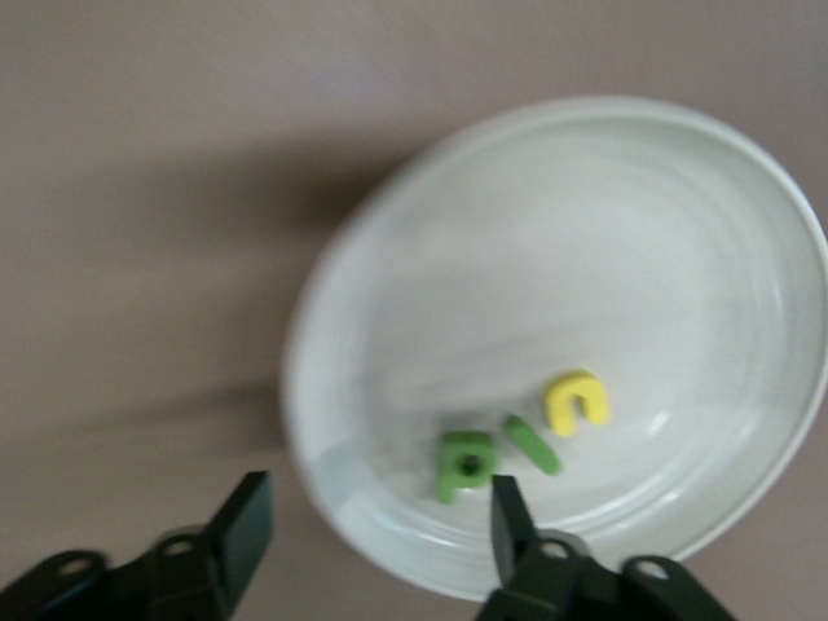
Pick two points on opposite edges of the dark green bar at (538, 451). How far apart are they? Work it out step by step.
True size ~ 3.2 cm
Opposite edges: (505, 419), (558, 471)
Apparent size = sqrt((558 - 505)**2 + (471 - 419)**2) = 74 px
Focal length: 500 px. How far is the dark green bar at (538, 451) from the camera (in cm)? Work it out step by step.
Depth = focal length * true size / apparent size = 500 * 3.2 / 74 = 21.6 cm
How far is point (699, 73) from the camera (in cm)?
16.8
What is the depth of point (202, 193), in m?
0.167
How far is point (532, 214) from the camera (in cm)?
17.5
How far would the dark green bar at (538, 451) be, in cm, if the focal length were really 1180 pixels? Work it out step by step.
Depth = focal length * true size / apparent size = 1180 * 3.2 / 74 = 51.0 cm
